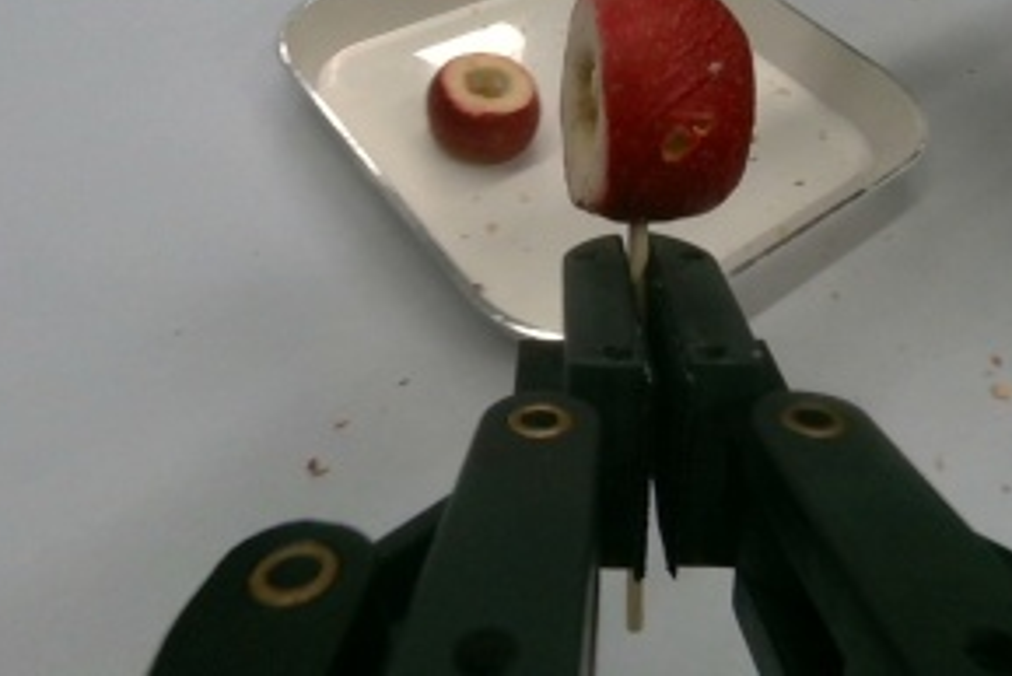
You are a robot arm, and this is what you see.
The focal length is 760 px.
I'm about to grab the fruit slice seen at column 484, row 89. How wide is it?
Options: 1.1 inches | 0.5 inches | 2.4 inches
1.1 inches
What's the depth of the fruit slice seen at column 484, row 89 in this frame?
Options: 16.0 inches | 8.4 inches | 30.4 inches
8.4 inches
